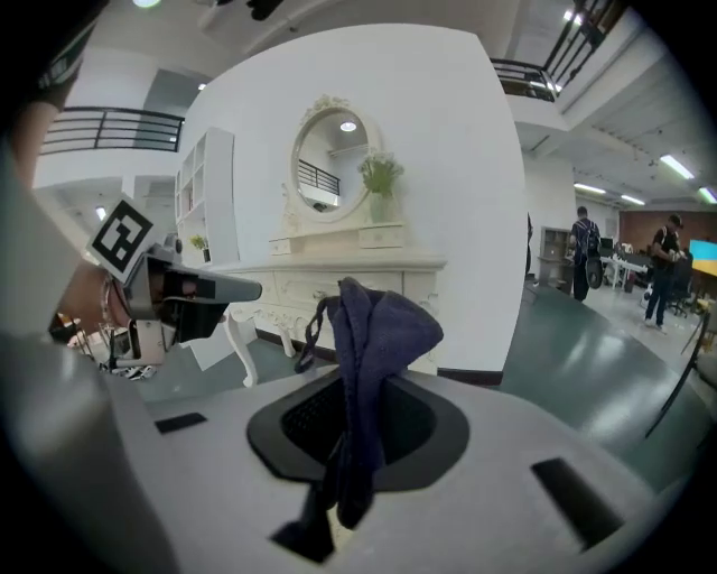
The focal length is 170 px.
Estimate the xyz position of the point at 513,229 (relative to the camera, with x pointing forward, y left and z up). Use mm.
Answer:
(543, -645, 220)

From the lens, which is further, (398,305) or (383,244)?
(383,244)

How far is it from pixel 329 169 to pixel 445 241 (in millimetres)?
686

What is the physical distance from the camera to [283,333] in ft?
3.61

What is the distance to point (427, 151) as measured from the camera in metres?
0.59

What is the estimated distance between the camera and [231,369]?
1.00m

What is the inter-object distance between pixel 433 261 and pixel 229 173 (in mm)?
1745

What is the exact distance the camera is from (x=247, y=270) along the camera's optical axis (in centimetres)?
55.4

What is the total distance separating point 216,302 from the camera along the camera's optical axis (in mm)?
143

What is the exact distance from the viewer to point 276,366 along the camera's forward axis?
107.5cm

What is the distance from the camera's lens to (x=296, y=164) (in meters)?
0.84

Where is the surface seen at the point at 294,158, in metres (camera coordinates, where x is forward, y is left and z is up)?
(0.818, 0.387, 0.722)

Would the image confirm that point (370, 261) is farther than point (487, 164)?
No

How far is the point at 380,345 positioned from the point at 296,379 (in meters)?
0.05

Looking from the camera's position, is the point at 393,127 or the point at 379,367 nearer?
the point at 379,367

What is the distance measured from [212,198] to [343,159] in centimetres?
113.3

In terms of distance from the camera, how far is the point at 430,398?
0.06 meters

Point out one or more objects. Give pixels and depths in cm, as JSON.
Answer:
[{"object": "dark blue cloth", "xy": [369, 348], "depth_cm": 9.2}]
